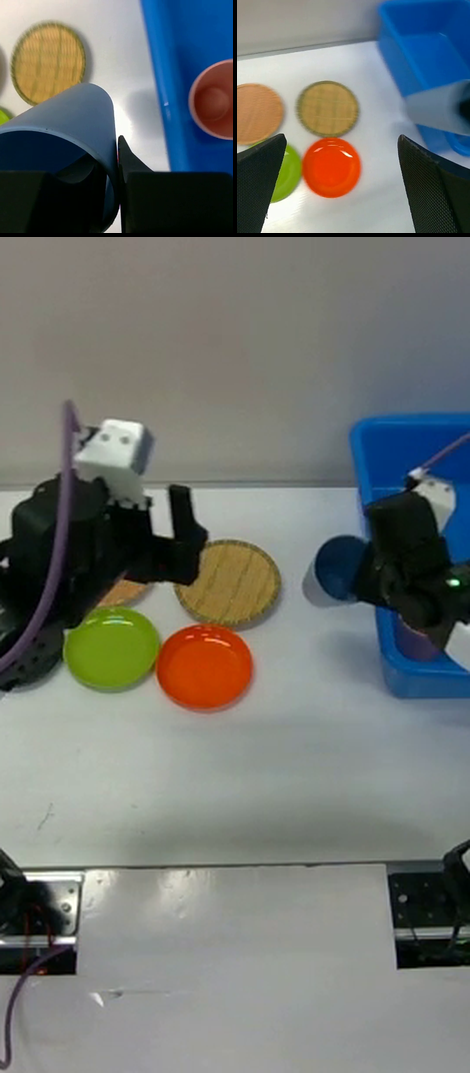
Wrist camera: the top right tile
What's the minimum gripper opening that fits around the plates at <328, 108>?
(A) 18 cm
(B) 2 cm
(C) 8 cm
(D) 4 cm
(A) 18 cm
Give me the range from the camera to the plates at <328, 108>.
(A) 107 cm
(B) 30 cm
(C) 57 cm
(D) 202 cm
(C) 57 cm
